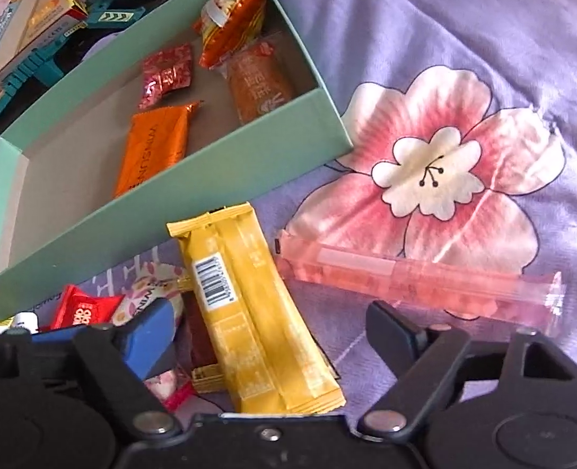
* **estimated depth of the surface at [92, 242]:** 10.1 inches
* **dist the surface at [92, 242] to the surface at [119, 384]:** 8.7 inches
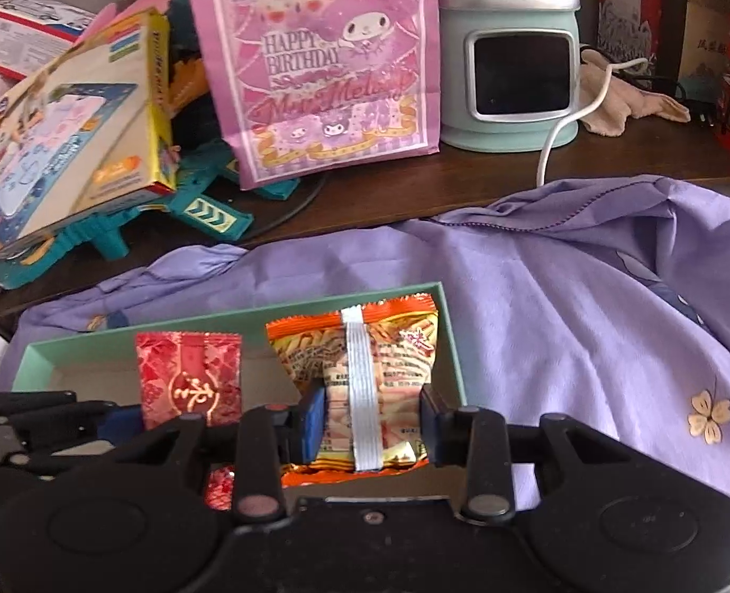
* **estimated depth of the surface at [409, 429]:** 5.2 inches
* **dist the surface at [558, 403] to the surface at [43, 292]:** 23.8 inches
